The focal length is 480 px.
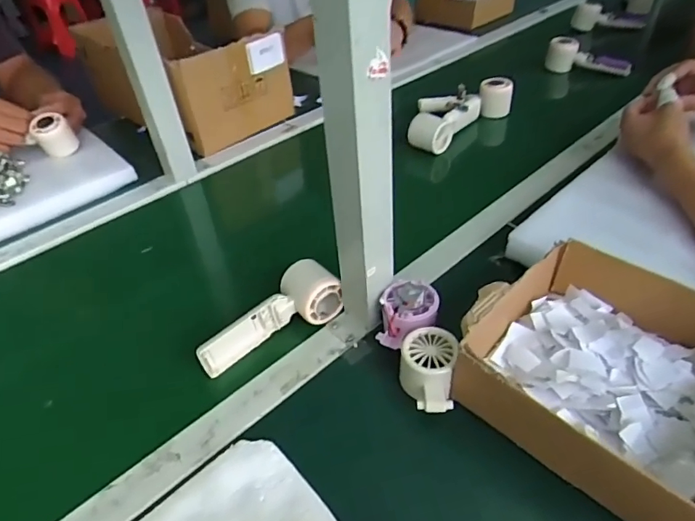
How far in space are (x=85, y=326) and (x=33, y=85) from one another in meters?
0.59

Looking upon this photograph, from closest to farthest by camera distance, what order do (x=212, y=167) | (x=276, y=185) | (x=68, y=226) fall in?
(x=68, y=226) < (x=212, y=167) < (x=276, y=185)

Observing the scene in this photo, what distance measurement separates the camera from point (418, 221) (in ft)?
2.71

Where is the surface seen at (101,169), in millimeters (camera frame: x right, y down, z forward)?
(-400, -148, 782)

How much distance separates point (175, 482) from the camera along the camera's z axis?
404 mm

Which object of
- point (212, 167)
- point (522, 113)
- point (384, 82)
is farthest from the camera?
point (522, 113)

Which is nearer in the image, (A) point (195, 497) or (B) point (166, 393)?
(A) point (195, 497)

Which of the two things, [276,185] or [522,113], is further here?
[522,113]

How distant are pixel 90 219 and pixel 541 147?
91.3cm

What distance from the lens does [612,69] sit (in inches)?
36.78

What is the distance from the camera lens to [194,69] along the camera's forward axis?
74.4cm

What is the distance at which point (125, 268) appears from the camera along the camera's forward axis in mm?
788

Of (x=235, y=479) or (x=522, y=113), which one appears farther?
(x=522, y=113)

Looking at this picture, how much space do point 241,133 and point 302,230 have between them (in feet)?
0.69

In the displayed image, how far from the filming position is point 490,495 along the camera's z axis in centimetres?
42.2

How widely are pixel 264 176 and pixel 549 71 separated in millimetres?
607

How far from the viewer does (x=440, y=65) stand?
3.423ft

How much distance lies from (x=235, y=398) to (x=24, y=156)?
0.61 m

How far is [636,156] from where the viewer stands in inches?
25.96

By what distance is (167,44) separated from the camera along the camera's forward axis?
1083 mm

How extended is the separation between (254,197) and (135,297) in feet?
0.90

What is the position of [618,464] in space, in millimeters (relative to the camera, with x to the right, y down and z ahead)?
(185, 139, 328)

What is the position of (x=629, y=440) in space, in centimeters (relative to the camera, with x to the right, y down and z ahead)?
(22.5, 14.4, 38.5)
